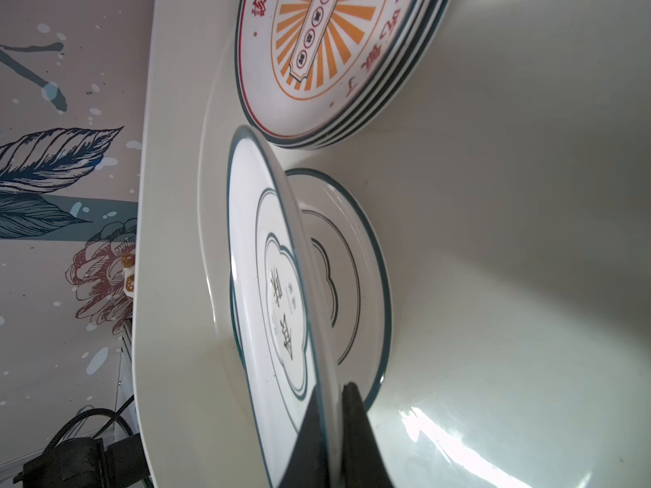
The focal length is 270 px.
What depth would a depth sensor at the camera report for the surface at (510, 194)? 12.1 centimeters
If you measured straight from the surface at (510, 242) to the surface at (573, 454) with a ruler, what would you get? 8.1 centimeters
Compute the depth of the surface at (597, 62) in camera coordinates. 9.9 centimeters
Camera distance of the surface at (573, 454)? 10.6 centimeters
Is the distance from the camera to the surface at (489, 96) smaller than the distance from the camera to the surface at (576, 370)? No
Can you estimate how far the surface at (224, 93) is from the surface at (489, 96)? 21.7 centimeters
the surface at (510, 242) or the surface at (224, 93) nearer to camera The surface at (510, 242)
